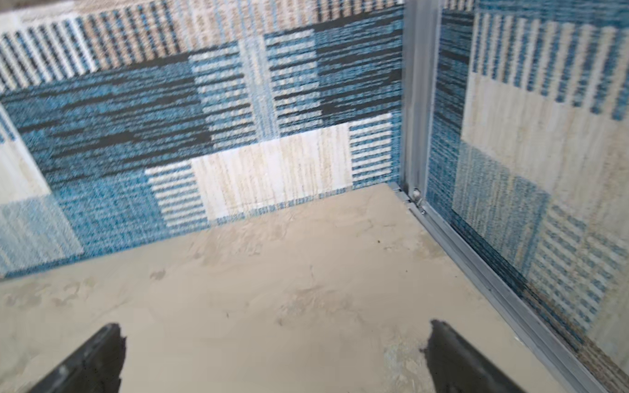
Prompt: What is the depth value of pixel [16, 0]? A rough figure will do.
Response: roughly 12 inches

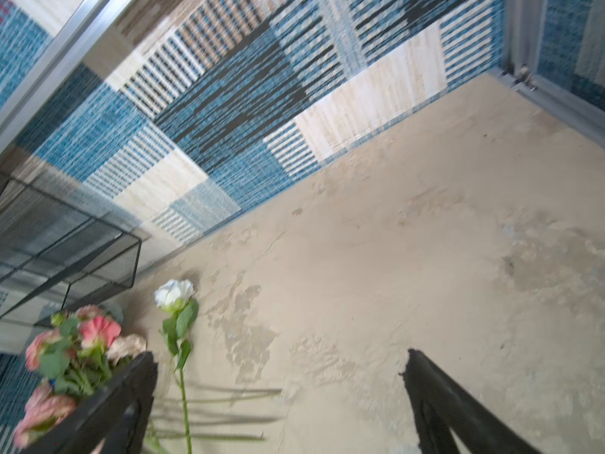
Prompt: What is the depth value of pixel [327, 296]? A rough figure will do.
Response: roughly 15 inches

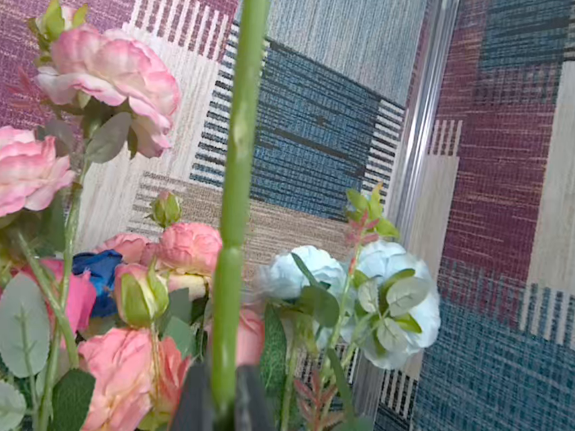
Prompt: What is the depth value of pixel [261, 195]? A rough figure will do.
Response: roughly 26 inches

